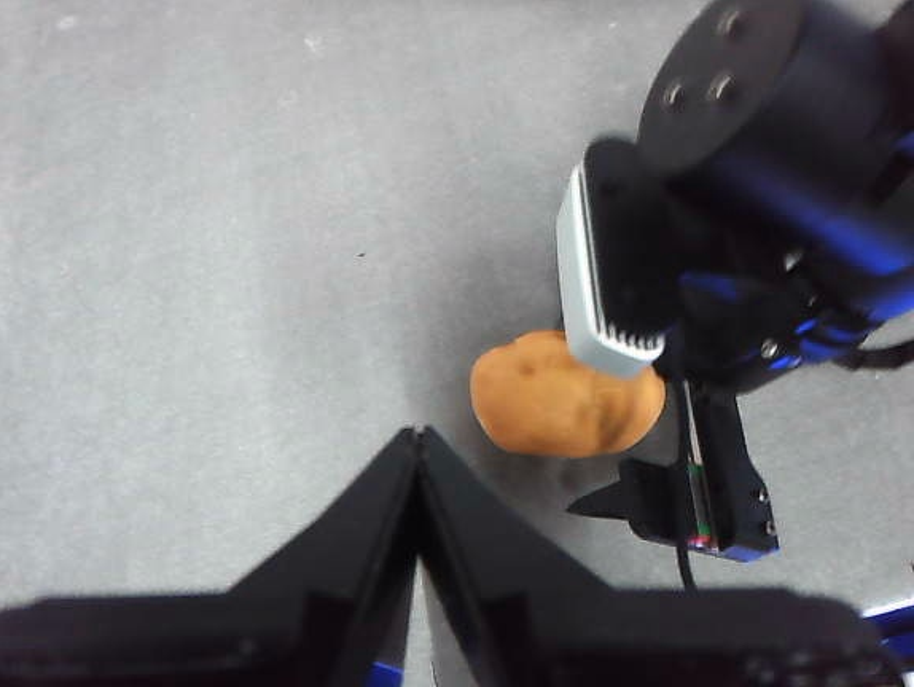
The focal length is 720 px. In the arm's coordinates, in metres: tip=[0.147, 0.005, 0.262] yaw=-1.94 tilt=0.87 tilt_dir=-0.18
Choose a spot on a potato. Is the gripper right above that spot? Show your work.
Potato: pixel (558, 391)
Where the gripper would land: (541, 620)
Gap right in the image ≈ 0.020 m
Gap up in the image ≈ 0.096 m
Image right, in the arm's axes = (cos(yaw), sin(yaw)) = (cos(-1.94), sin(-1.94)) = (-0.361, -0.933)
Image up, in the arm's axes = (-sin(yaw), cos(yaw)) = (0.933, -0.361)
Move = gap right × image right + gap up × image up = 0.020 × (-0.361, -0.933) + 0.096 × (0.933, -0.361) = (0.082, -0.053) m
Target = tip + move = (0.147, 0.005) + (0.082, -0.053) = (0.229, -0.048) m
Length of the move = √(0.082² + (-0.053)²) = 0.098 m
Lined up (within 0.02 m)? 0.098 ≥ 0.02, so no
